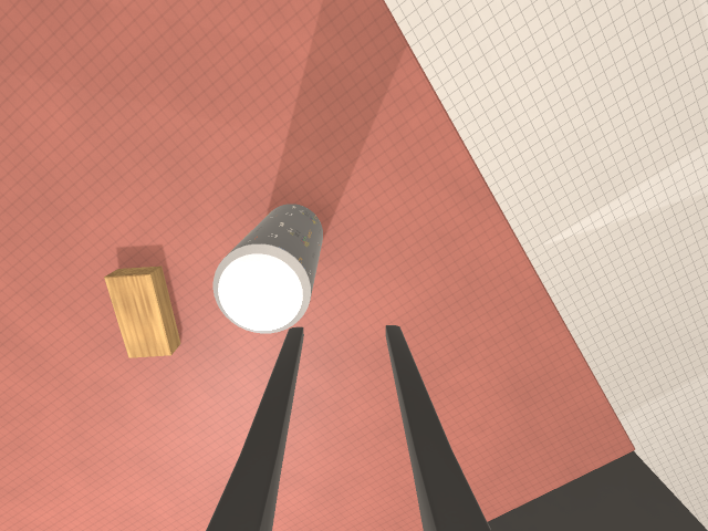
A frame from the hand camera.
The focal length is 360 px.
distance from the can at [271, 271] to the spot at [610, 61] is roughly 121.1 cm
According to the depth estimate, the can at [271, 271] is 18.9 cm from the camera.
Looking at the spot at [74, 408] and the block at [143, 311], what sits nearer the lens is the block at [143, 311].
